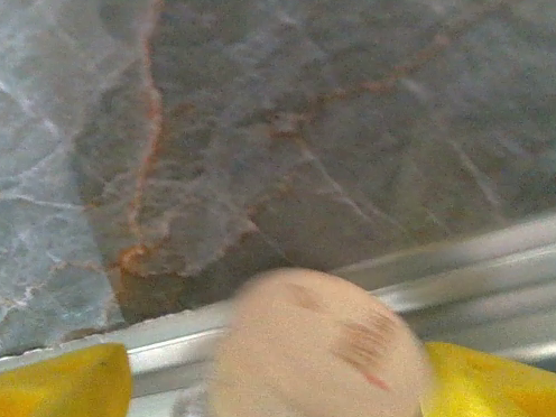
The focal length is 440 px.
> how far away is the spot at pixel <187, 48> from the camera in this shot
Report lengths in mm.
72
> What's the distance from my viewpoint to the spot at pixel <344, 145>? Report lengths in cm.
8.1
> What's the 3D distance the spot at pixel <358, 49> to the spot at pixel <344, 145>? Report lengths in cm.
1.7
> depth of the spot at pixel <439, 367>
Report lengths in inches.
3.2
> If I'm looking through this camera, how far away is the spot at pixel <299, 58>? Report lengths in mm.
72
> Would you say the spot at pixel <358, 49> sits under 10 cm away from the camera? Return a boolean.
true
